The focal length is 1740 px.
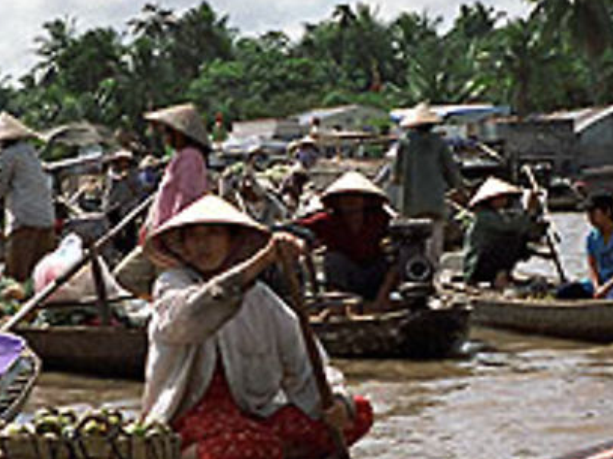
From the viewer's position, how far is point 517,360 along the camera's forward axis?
11977 mm

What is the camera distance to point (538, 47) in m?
57.0

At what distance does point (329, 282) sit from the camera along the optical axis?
1168 centimetres

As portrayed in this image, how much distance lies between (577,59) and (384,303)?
165ft

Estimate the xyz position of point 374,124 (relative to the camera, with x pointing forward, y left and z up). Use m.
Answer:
(52.66, -2.02, 3.16)

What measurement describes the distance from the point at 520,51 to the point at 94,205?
3670 centimetres

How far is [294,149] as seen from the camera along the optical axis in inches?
851

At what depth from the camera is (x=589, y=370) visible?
1140cm

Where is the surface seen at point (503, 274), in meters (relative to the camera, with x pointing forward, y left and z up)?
(13.74, -1.53, -0.36)

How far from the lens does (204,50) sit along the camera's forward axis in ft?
223

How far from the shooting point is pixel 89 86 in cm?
5908

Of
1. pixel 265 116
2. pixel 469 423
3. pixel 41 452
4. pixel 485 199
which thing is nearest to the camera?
pixel 41 452

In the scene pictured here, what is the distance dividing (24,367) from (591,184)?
116ft

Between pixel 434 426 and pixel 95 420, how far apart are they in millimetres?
4454

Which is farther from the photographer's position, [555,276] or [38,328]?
[555,276]

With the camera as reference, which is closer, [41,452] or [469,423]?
[41,452]

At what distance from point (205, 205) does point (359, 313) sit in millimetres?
5582

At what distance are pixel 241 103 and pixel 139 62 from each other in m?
5.07

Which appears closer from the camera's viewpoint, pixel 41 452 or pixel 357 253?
pixel 41 452

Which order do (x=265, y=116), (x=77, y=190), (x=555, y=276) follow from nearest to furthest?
(x=555, y=276), (x=77, y=190), (x=265, y=116)

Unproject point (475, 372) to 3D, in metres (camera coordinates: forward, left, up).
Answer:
(11.44, -1.10, -0.94)

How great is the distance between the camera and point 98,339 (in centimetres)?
1068

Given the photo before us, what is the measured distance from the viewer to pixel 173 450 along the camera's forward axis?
5.27 m
